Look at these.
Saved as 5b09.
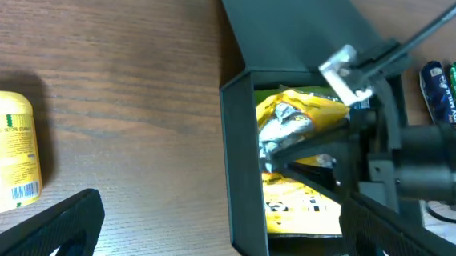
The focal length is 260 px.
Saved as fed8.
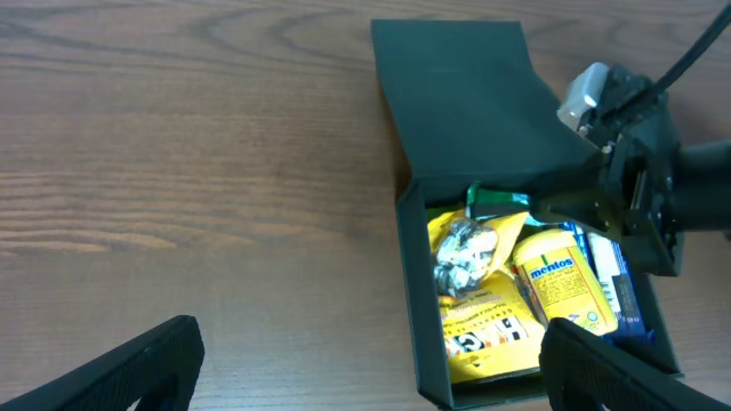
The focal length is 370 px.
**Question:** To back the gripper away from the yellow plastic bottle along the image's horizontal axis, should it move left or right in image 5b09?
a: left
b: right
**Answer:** b: right

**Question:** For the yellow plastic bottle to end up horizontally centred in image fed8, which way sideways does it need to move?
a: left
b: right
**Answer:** a: left

